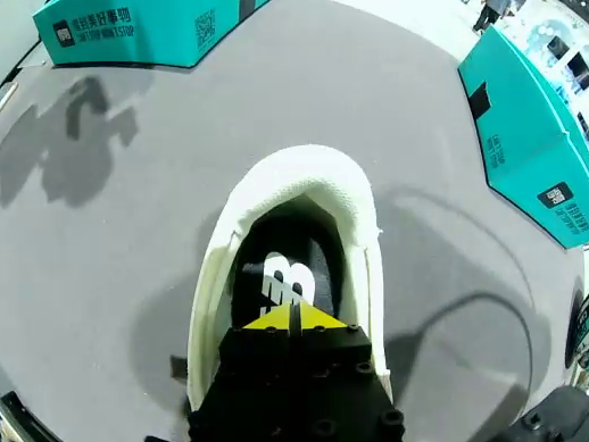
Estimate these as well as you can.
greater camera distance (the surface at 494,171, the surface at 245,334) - the surface at 494,171
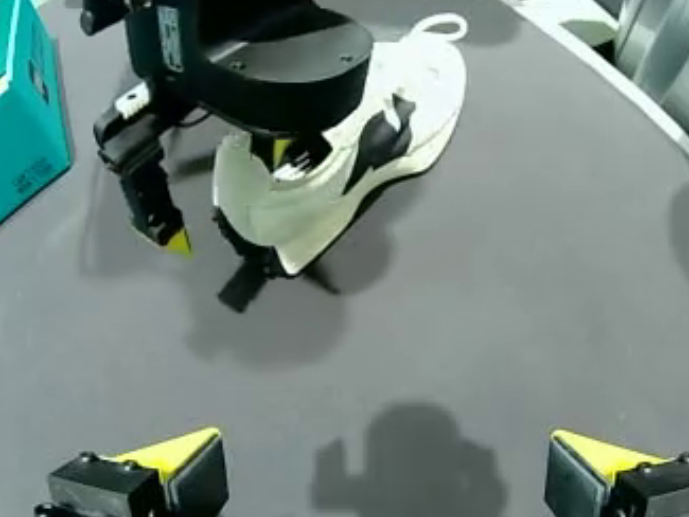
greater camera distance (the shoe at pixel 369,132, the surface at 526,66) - the surface at 526,66
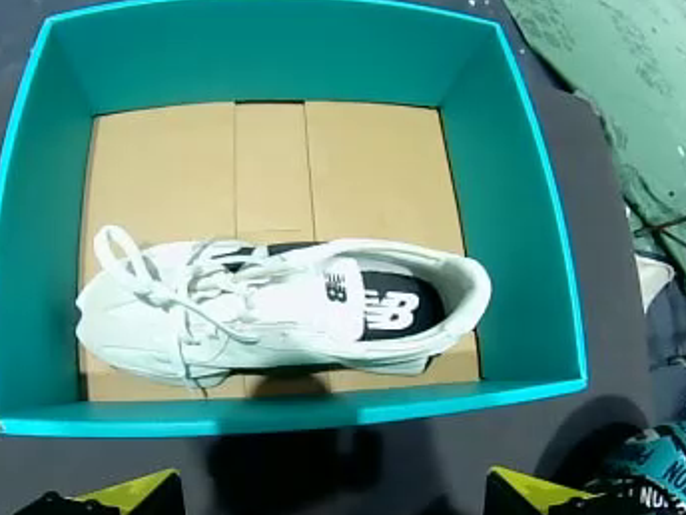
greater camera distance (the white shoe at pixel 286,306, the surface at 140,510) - the white shoe at pixel 286,306
